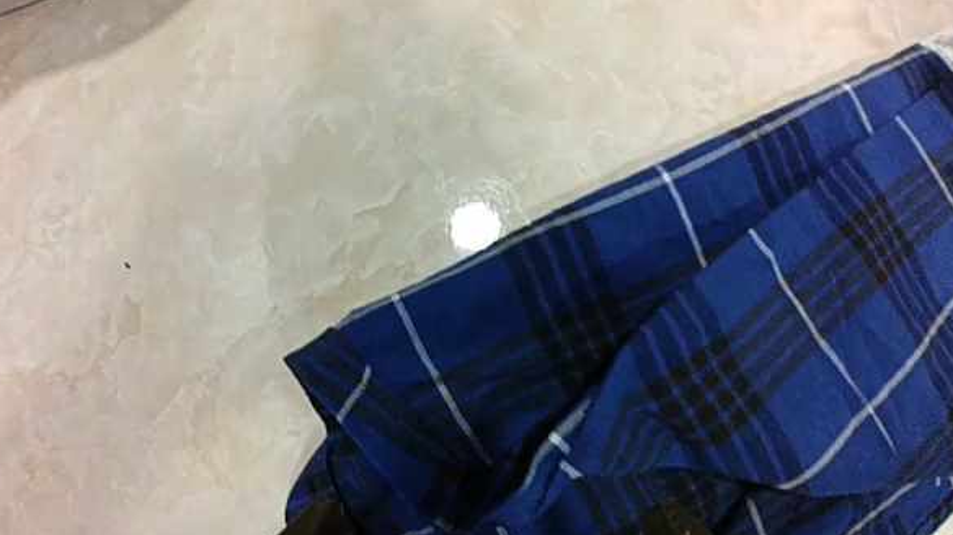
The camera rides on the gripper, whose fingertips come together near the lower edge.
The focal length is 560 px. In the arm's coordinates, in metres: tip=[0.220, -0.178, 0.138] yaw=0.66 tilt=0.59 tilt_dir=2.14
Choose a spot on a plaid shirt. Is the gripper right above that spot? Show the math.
Plaid shirt: pixel (759, 335)
Spot straight below the gripper: (474, 427)
Error right in the image ~ 0.108 m
Error up in the image ~ 0.034 m
Image right, in the arm's axes = (cos(yaw), sin(yaw)) = (cos(0.66), sin(0.66)) = (0.790, 0.613)
Image up, in the arm's axes = (-sin(yaw), cos(yaw)) = (-0.613, 0.790)
Move = error right * image right + error up * image up = 0.108 * (0.790, 0.613) + 0.034 * (-0.613, 0.790) = (0.064, 0.093) m
Target = tip + move = (0.220, -0.178) + (0.064, 0.093) = (0.284, -0.085) m
Distance to move = sqrt(0.064**2 + 0.093**2) = 0.113 m
Lined up (within 0.02 m)? 0.113 >= 0.02, so no
